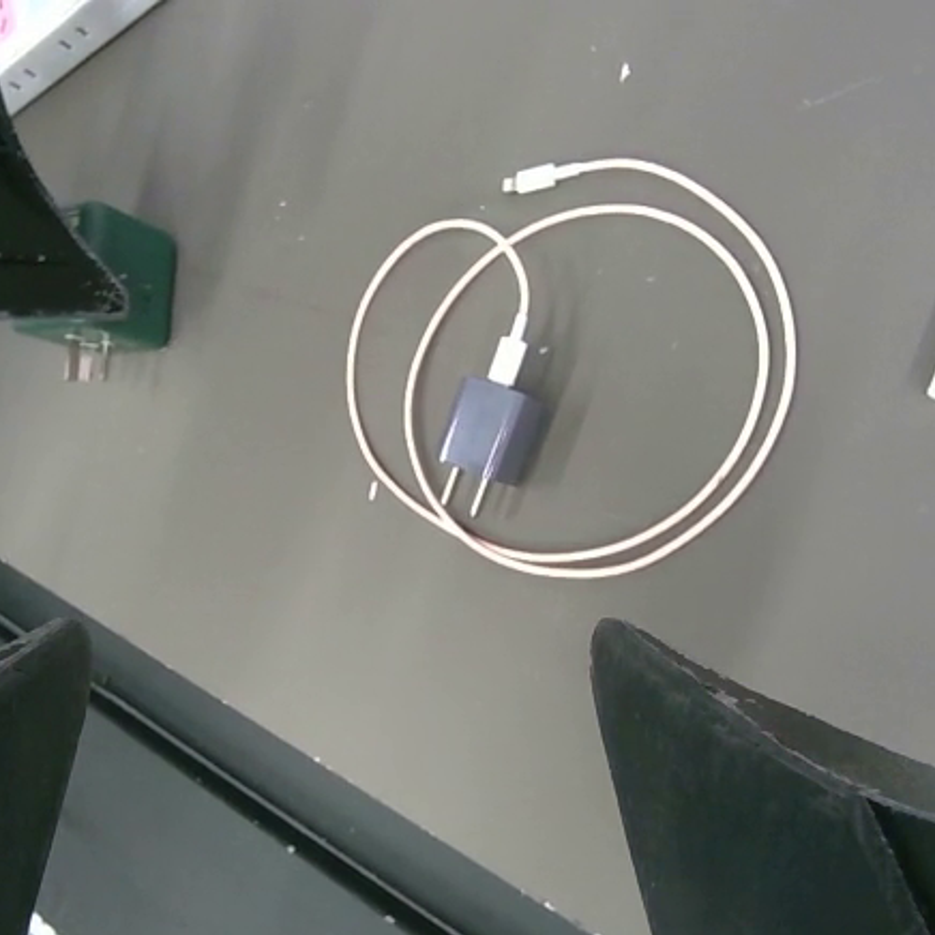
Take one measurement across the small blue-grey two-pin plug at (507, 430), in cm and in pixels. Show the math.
Actual span ≈ 3.5 cm
Edge pixels: (451, 411), (539, 441)
Apparent span = √((539 - 451)² + (441 - 411)²) = 93 px
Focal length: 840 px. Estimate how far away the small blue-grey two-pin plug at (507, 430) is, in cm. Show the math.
Depth = focal length · actual span / apparent span = 840 · 3.5 / 93 = 31.6 cm
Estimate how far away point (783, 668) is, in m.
0.28
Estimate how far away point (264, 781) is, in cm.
38.2
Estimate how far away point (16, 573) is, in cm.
47.2
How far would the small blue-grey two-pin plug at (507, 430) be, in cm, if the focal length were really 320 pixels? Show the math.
Depth = focal length · actual span / apparent span = 320 · 3.5 / 93 = 12.0 cm
